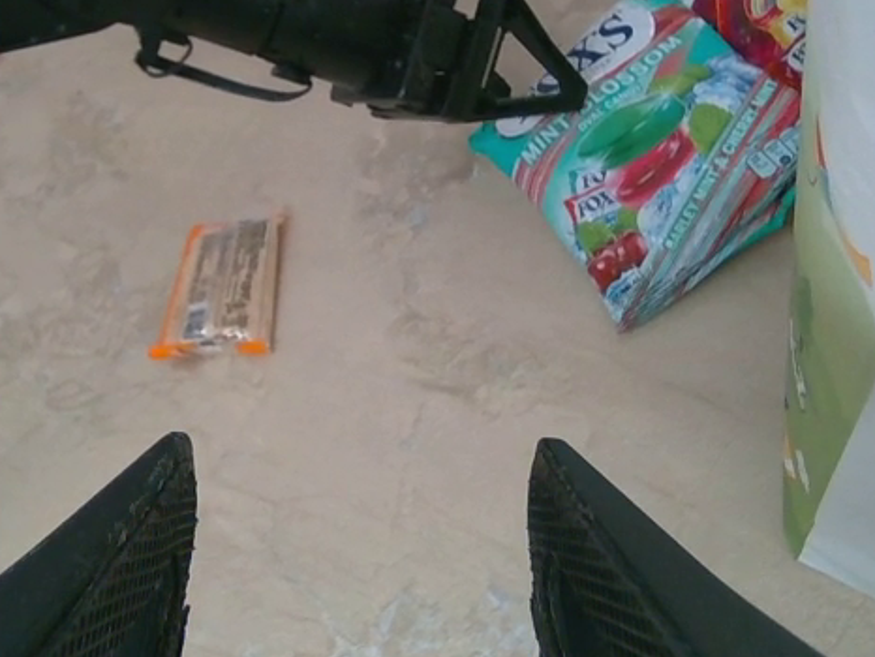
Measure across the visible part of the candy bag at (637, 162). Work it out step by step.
True size ≈ 11.7 cm
Opposite edges: (556, 229), (755, 67)
Apparent size = √((755 - 556)² + (229 - 67)²) = 257 px
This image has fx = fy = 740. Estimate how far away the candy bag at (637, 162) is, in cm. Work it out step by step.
Distance from the camera = focal length × true size / apparent size = 740 × 11.7 / 257 = 33.7 cm
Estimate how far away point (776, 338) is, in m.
0.320
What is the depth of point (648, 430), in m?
0.324
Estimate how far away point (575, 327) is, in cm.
36.1
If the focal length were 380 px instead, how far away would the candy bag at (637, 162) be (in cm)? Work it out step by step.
Distance from the camera = focal length × true size / apparent size = 380 × 11.7 / 257 = 17.3 cm
